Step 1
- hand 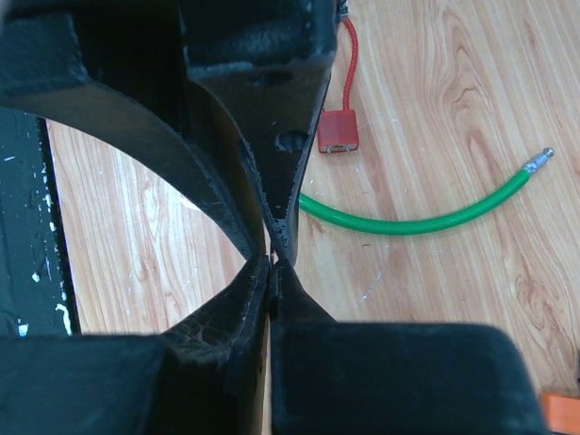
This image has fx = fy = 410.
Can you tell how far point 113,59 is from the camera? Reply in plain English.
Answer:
67 millimetres.
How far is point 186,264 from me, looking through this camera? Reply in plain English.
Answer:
Depth: 331 millimetres.
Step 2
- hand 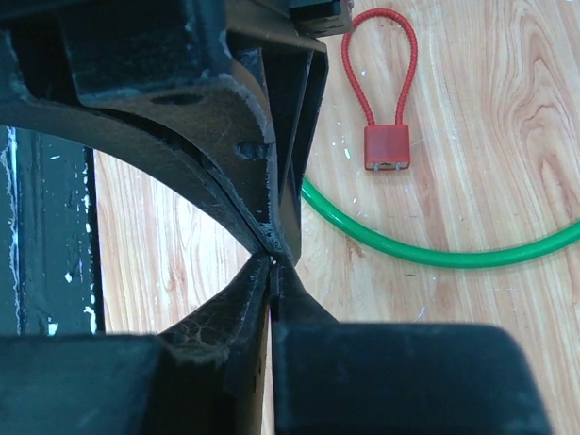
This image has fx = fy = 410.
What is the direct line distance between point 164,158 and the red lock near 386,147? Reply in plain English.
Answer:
The distance is about 234 millimetres.
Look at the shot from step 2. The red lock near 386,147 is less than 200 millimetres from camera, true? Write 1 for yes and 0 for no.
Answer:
0
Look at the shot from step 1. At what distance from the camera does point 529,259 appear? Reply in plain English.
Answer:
Approximately 339 millimetres.
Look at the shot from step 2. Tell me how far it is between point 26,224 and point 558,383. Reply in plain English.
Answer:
It's about 428 millimetres.
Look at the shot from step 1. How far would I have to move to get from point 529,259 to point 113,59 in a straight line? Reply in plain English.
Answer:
362 millimetres or so.
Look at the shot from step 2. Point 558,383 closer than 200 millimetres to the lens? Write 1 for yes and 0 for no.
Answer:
0
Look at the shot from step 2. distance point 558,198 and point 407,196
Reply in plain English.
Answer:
Close to 111 millimetres.
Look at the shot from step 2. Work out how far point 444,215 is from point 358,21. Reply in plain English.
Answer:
I get 177 millimetres.
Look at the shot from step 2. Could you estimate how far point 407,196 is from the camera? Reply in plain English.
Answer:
Its depth is about 313 millimetres.
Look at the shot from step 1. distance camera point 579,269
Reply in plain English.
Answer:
339 millimetres.
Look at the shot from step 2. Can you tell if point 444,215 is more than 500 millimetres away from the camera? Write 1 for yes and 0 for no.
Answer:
0
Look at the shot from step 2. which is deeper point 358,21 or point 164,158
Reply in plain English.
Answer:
The farther one is point 358,21.
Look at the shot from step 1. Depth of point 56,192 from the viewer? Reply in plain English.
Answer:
About 342 millimetres from the camera.
